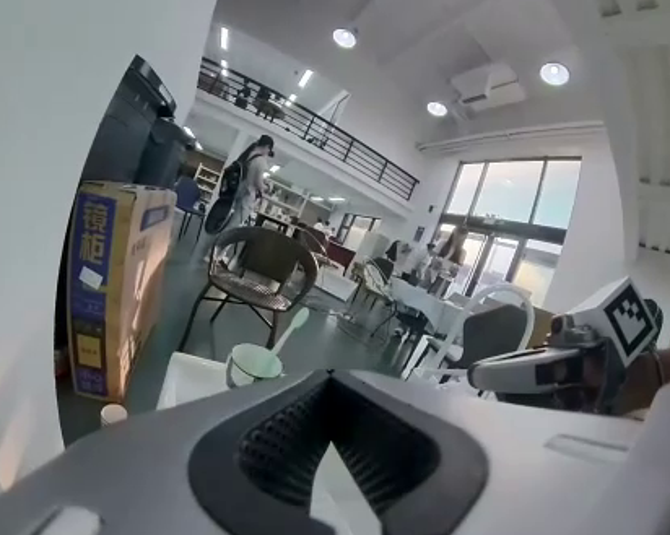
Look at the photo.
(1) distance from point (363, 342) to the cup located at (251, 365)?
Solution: ~7 feet.
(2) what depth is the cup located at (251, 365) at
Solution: ~1 foot.
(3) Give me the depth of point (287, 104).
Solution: ~17 feet.
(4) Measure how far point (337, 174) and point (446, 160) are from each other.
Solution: ~11 feet.
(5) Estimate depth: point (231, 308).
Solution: ~6 feet.
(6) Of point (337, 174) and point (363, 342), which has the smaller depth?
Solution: Point (363, 342).
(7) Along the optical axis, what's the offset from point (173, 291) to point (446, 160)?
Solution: ~16 feet.
